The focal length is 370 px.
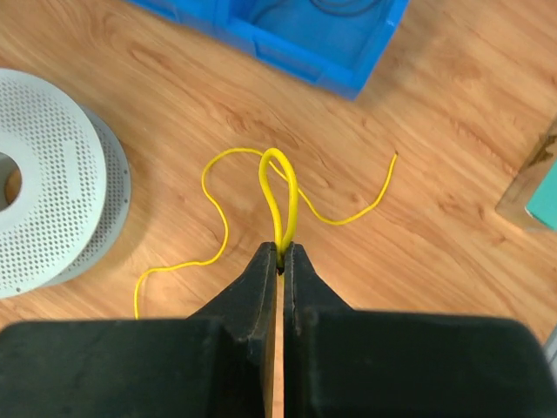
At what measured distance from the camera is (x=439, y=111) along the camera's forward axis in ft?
1.350

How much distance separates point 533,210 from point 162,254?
1.230 feet

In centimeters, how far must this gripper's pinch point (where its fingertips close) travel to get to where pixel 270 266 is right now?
3.6

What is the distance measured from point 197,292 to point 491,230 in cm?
32.5

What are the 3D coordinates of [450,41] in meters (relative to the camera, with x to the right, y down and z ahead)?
(0.194, -0.189, 0.416)

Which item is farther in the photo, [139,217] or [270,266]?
[139,217]

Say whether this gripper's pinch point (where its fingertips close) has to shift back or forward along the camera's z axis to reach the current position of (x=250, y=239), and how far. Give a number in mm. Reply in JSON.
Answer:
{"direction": "forward", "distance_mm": 244}

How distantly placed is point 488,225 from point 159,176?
360 mm

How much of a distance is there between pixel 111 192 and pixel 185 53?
0.170m

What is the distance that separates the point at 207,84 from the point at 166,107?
0.050 metres

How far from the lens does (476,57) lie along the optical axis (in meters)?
0.417

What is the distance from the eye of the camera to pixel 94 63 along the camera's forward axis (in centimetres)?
39.2

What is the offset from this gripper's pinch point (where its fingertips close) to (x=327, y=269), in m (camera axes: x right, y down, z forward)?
(0.058, 0.047, 0.247)

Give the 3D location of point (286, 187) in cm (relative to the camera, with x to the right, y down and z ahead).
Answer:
(0.9, -2.2, 39.3)

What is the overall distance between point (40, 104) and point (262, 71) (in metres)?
0.214

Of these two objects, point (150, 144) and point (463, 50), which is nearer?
point (150, 144)

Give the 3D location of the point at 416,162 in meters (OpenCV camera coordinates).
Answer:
(0.151, -0.051, 0.407)

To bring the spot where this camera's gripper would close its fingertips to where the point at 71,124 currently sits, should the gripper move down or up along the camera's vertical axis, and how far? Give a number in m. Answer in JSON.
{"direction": "up", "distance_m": 0.090}

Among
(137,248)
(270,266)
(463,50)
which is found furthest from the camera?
(463,50)

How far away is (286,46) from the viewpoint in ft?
1.136

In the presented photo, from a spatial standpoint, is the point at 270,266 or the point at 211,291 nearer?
the point at 270,266

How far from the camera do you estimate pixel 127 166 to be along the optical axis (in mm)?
381

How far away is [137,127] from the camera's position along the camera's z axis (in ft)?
1.287

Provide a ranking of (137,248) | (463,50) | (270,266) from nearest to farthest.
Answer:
(270,266) → (137,248) → (463,50)

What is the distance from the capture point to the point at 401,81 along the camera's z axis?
41.1cm

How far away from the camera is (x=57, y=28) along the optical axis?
1.286 feet

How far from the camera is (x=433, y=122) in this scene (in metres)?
0.411
